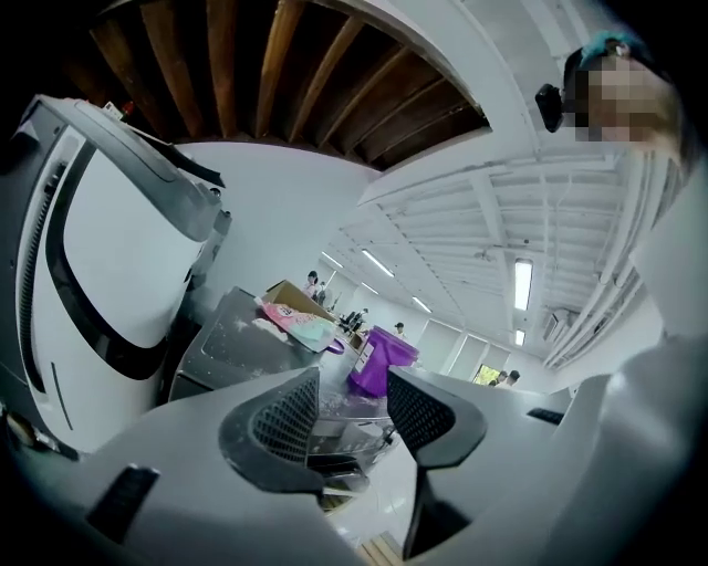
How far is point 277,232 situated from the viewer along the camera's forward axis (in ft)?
4.343

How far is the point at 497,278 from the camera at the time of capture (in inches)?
83.61

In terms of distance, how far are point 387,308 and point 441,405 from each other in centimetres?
590.0

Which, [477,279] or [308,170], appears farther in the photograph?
[477,279]

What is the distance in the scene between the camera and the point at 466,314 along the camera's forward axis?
406.3 centimetres

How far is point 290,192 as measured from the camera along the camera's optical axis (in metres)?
1.304

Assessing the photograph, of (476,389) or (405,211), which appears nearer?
(476,389)

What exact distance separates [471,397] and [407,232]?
2.925 m

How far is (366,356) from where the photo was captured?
44.6 centimetres

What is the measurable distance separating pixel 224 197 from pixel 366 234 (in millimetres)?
2827

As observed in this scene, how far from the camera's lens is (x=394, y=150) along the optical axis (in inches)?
55.78

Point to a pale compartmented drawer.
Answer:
(341, 446)

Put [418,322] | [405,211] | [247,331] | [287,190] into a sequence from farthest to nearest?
[418,322] > [405,211] > [287,190] > [247,331]

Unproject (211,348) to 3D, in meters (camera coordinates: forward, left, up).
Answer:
(0.207, 0.220, -0.101)

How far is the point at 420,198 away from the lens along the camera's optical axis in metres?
1.867

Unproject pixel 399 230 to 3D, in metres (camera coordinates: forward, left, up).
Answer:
(2.750, -0.826, 0.937)

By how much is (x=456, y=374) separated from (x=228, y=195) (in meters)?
6.476

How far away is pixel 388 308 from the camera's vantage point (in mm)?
5773
